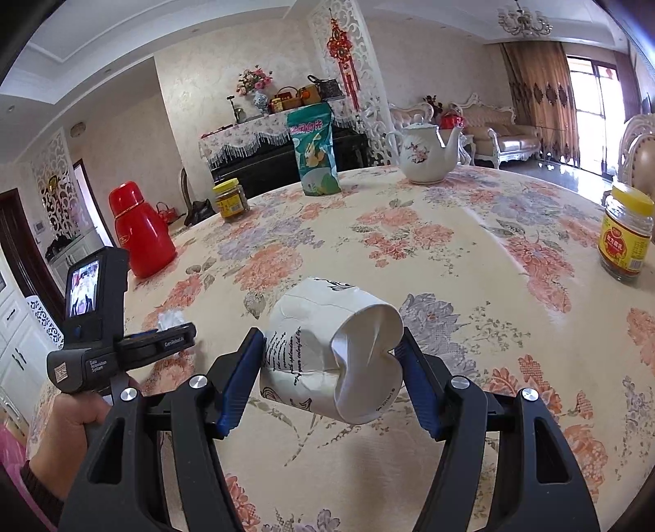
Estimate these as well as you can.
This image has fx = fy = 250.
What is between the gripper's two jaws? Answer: A crumpled white paper cup
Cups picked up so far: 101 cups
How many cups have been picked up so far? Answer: So far, 101 cups have been picked up.
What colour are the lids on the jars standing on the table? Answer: Yellow
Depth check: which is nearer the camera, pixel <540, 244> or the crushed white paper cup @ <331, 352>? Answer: The crushed white paper cup @ <331, 352>
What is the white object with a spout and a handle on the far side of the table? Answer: A teapot
